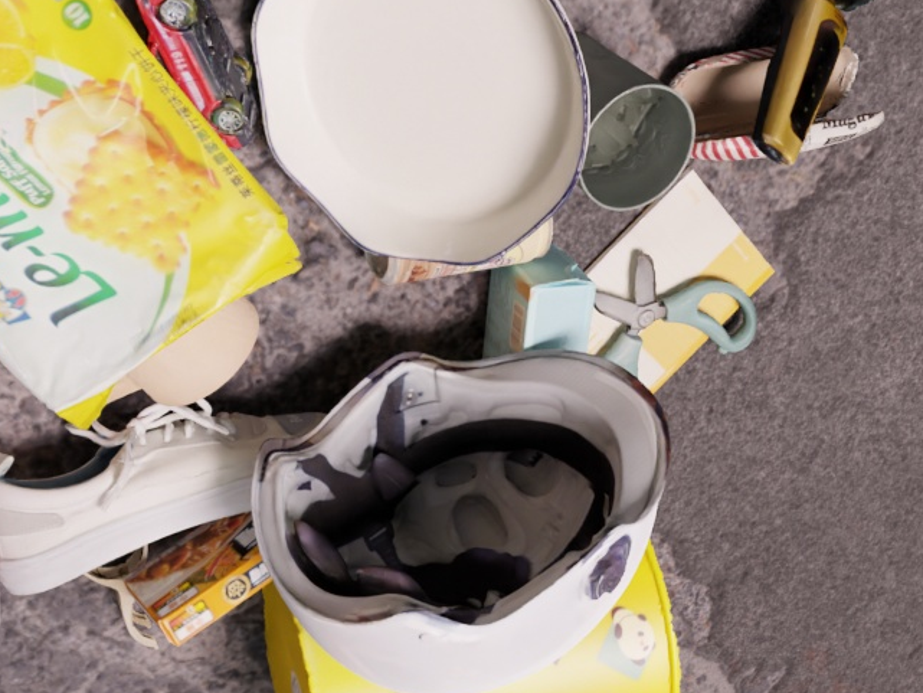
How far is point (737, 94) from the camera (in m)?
0.895
